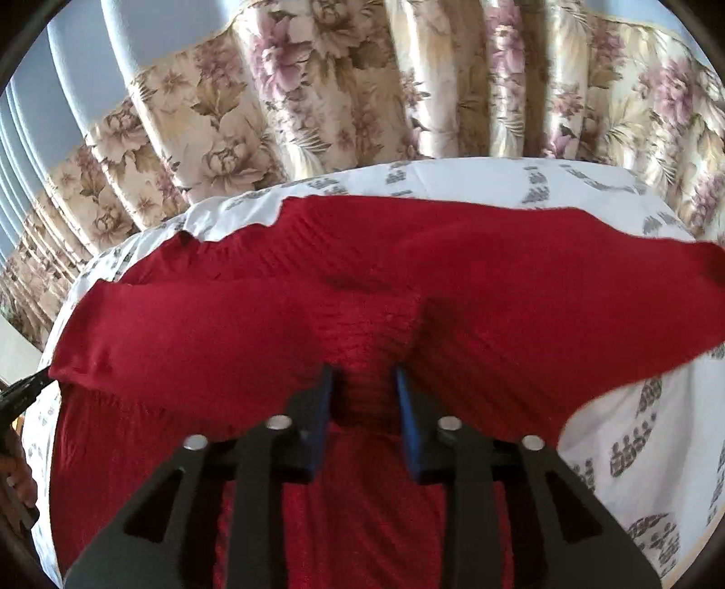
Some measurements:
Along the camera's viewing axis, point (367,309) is 13.3 cm out.
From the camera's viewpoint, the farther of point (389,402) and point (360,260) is point (360,260).
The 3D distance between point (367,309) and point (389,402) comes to 4.6 cm.
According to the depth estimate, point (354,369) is 11.3 cm from the camera.
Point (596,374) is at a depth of 9.8 cm.
